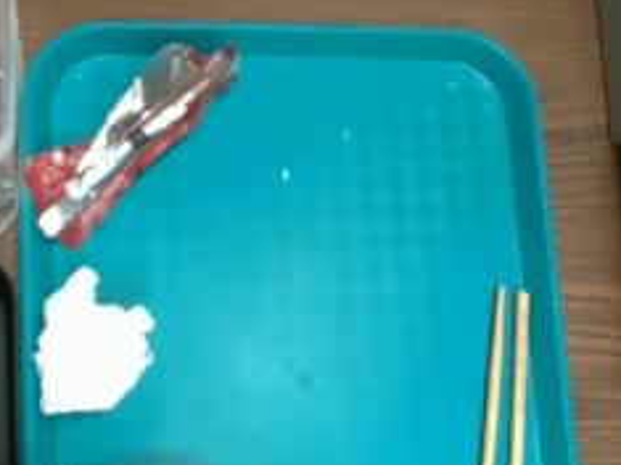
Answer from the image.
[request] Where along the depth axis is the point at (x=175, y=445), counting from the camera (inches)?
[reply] 17.9 inches
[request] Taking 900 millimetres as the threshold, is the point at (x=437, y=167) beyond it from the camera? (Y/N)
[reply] N
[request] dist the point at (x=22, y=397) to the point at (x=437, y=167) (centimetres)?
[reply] 27.4 centimetres
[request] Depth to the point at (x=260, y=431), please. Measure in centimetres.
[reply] 46.5 centimetres
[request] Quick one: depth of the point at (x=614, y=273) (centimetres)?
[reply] 53.7 centimetres
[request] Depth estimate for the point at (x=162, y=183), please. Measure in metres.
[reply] 0.490 metres
